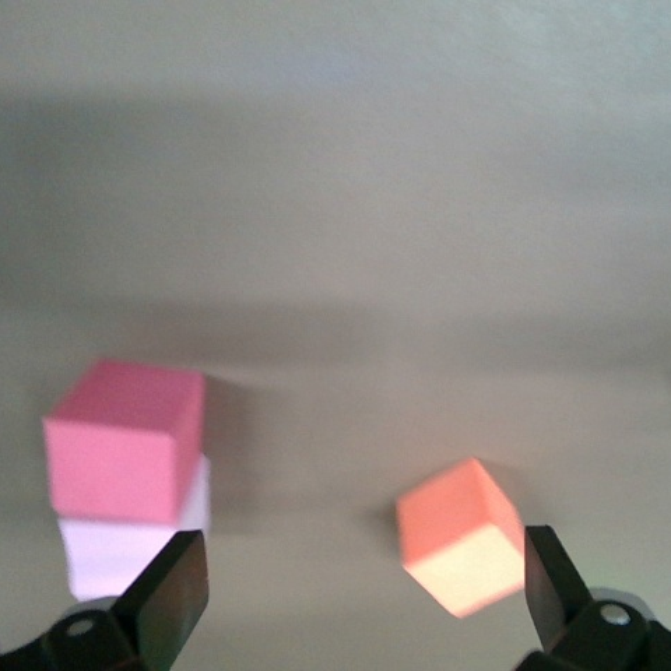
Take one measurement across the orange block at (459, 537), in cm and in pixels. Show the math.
Physical size ≈ 8.4 cm
Edges: (428, 481), (494, 601)
Size in pixels = √((494 - 428)² + (601 - 481)²) = 137 px
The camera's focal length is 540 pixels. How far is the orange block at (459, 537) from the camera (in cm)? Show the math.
Distance from the camera = focal length · physical size / size in pixels = 540 · 8.4 / 137 = 33.1 cm
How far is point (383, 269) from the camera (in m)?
0.294
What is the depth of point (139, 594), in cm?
11.6
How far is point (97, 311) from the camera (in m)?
0.291
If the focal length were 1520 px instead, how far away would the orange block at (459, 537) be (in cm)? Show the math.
Distance from the camera = focal length · physical size / size in pixels = 1520 · 8.4 / 137 = 93.2 cm
